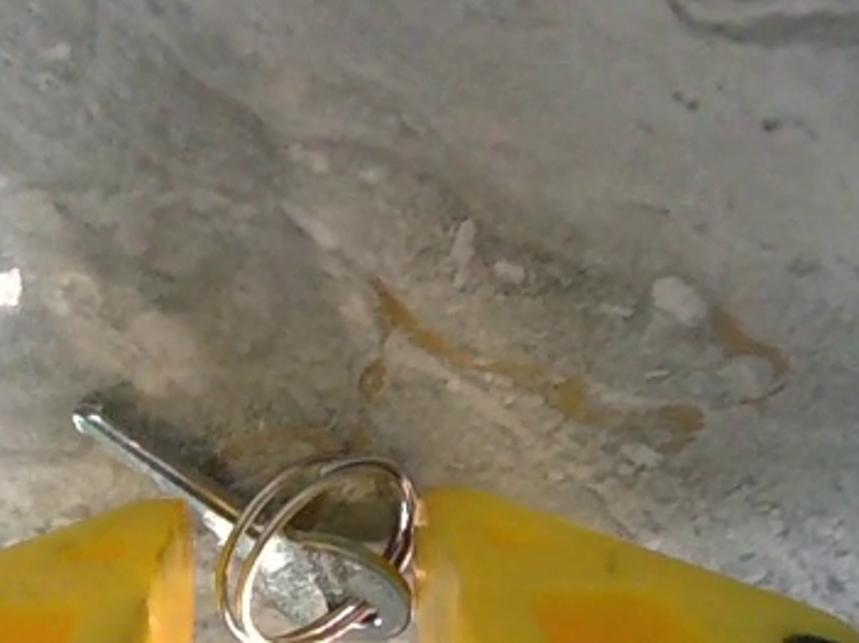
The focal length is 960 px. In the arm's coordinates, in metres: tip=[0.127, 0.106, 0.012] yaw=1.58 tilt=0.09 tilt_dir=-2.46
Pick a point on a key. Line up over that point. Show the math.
Key: pixel (331, 583)
Going straight down, the gripper lands at: (308, 525)
Error right in the image ~ 0.002 m
Error up in the image ~ -0.008 m
Image right, in the arm's axes = (cos(yaw), sin(yaw)) = (cos(1.58), sin(1.58)) = (-0.009, 1.000)
Image up, in the arm's axes = (-sin(yaw), cos(yaw)) = (-1.000, -0.009)
Move = error right * image right + error up * image up = 0.002 * (-0.009, 1.000) + (-0.008) * (-1.000, -0.009) = (0.008, 0.002) m
Goal = tip + move = (0.127, 0.106) + (0.008, 0.002) = (0.135, 0.108) m
Length of the move = sqrt(0.008**2 + 0.002**2) = 0.008 m
Lined up already (within 0.02 m)? 0.008 < 0.02, so yes
